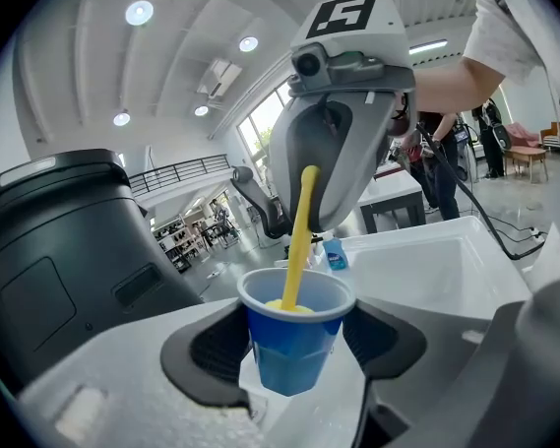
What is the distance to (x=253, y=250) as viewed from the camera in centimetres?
263.6

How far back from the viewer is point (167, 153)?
14.500 feet

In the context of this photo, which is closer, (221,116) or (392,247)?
(392,247)

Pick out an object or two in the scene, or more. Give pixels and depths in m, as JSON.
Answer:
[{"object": "brush", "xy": [298, 240], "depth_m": 0.083}, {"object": "small blue cup", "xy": [294, 333], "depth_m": 0.070}]

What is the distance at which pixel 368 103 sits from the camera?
69 millimetres

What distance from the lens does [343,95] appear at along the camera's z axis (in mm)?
80

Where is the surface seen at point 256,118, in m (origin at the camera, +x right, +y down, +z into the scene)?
(-0.949, -3.948, 4.907)

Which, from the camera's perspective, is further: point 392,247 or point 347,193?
point 392,247

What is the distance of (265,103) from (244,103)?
79.5 centimetres

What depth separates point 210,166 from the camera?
5.728 metres

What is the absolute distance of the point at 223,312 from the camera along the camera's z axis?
0.253ft

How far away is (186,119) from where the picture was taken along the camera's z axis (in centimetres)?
453.5

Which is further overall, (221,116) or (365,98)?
(221,116)

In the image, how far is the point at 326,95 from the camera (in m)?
0.089

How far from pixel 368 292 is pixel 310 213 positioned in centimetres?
29.9

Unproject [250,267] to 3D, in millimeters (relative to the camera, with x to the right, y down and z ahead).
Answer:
(-417, 604, 2028)

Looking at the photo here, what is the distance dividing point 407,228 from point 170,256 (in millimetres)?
5143

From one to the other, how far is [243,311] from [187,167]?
6432 millimetres
